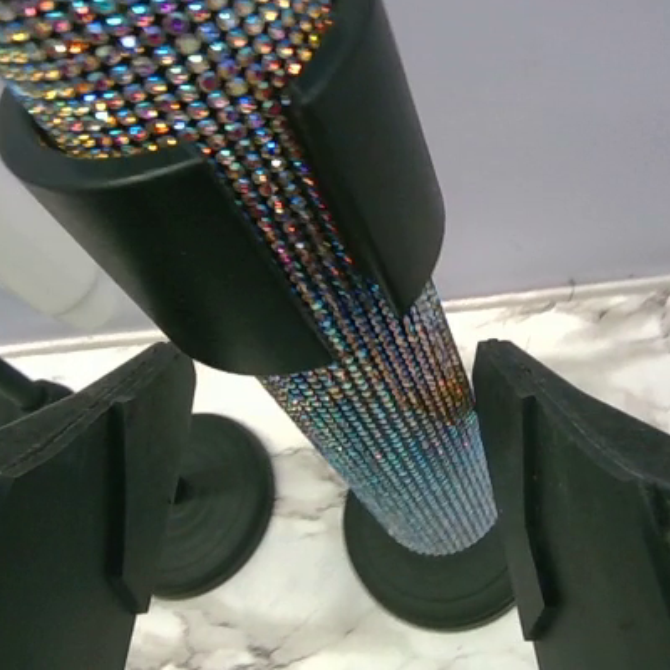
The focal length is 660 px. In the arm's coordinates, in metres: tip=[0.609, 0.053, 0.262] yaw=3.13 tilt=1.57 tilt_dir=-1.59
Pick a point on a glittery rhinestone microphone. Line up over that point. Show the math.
Glittery rhinestone microphone: pixel (148, 4)
Going straight down, the gripper lands at: (468, 601)
Gap right in the picture ≈ 0.012 m, after correcting for the viewing angle (in raw pixels, the point is left of the landing spot)
Gap up in the picture ≈ -0.024 m, after correcting for the viewing angle (in raw pixels, the point is above the landing spot)
Picture right, in the arm's axes = (cos(yaw), sin(yaw)) = (cos(3.13), sin(3.13)) = (-1.000, 0.012)
Picture up, in the arm's axes = (-sin(yaw), cos(yaw)) = (-0.012, -1.000)
Move = gap right * picture right + gap up * picture up = 0.012 * (-1.000, 0.012) + (-0.024) * (-0.012, -1.000) = (-0.012, 0.024) m
New position = tip + move = (0.609, 0.053) + (-0.012, 0.024) = (0.597, 0.077) m
Distance to move = sqrt((-0.012)^2 + 0.024^2) = 0.027 m
Lined up before the move (within 0.02 m)? 0.027 >= 0.02, so no
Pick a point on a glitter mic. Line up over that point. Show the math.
Glitter mic: pixel (208, 116)
Going straight down, the gripper lands at: (468, 601)
Gap right in the picture ≈ 0.013 m, after correcting for the viewing angle (in raw pixels, the point is left of the landing spot)
Gap up in the picture ≈ -0.026 m, after correcting for the viewing angle (in raw pixels, the point is above the landing spot)
Picture right, in the arm's axes = (cos(yaw), sin(yaw)) = (cos(3.13), sin(3.13)) = (-1.000, 0.012)
Picture up, in the arm's axes = (-sin(yaw), cos(yaw)) = (-0.012, -1.000)
Move = gap right * picture right + gap up * picture up = 0.013 * (-1.000, 0.012) + (-0.026) * (-0.012, -1.000) = (-0.013, 0.026) m
New position = tip + move = (0.609, 0.053) + (-0.013, 0.026) = (0.596, 0.079) m
Distance to move = sqrt((-0.013)^2 + 0.026^2) = 0.029 m
Lined up before the move (within 0.02 m)? 0.029 >= 0.02, so no
